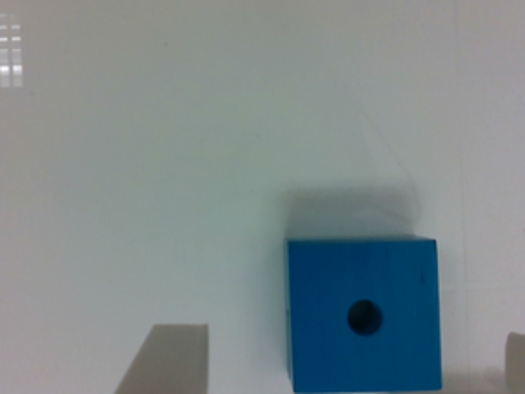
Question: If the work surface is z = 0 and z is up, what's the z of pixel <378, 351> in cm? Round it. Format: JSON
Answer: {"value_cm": 3}

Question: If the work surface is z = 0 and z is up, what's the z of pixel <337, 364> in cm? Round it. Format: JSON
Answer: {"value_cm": 3}

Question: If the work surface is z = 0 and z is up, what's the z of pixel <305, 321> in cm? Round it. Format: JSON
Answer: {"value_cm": 3}

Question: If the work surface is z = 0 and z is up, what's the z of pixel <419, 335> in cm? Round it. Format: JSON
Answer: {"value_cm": 3}

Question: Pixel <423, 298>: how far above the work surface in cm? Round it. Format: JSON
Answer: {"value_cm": 3}

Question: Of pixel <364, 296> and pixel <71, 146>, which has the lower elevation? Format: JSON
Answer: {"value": "pixel <71, 146>"}

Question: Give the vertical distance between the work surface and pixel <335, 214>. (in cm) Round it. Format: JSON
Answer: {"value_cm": 0}

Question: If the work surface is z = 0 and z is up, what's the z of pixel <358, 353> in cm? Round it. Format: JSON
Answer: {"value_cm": 3}

